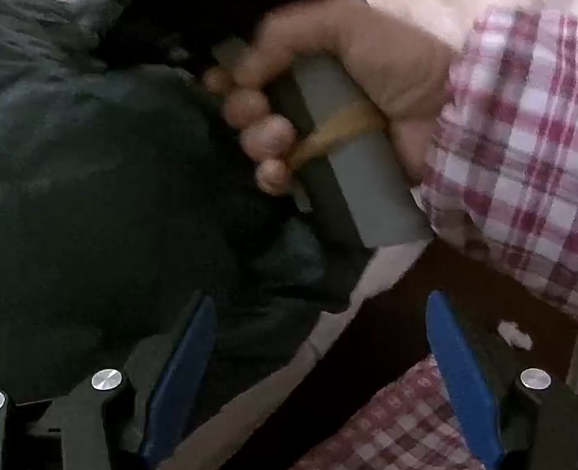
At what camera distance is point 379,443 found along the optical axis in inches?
8.15

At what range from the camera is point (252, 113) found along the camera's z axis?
0.545 feet

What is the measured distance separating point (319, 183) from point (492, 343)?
0.099m

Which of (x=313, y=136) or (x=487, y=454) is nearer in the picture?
(x=487, y=454)

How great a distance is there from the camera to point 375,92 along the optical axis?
0.152 meters

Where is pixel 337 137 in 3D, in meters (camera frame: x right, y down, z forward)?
(0.019, -0.037, 0.159)

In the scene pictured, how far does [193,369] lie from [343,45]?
0.123m

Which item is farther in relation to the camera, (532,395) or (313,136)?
(313,136)

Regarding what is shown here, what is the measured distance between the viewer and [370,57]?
5.68 inches

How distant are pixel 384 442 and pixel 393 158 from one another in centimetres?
15.1

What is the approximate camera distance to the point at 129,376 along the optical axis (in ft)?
0.274

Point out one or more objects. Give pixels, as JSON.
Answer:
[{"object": "jacket", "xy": [3, 182]}]

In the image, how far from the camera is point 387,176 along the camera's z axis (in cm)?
16.3

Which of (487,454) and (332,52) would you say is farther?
(332,52)

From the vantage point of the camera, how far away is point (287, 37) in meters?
0.148

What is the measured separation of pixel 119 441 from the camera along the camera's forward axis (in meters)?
0.068

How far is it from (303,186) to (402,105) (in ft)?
0.170

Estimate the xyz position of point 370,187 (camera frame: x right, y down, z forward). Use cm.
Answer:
(3.2, -1.9, 16.3)
